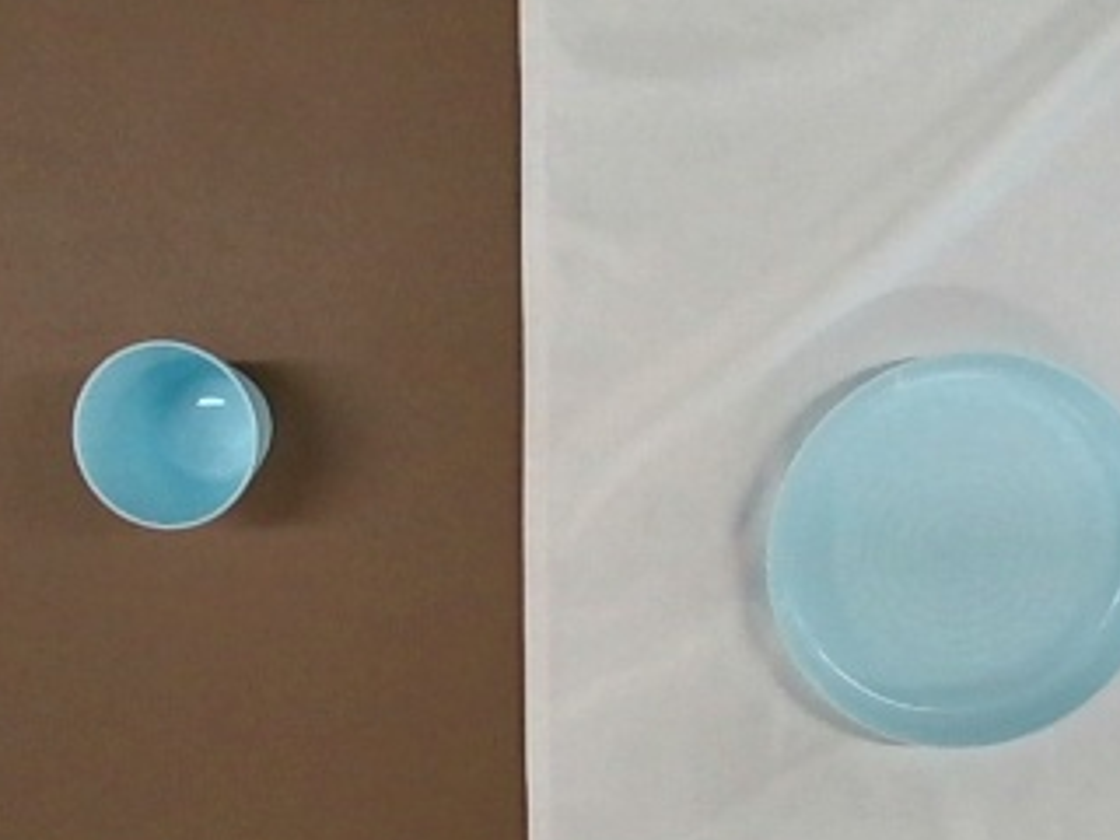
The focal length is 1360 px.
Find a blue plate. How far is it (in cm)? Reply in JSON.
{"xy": [967, 547], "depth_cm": 63.1}
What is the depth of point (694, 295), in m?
0.617
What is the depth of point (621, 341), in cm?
62.1
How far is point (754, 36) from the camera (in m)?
0.595
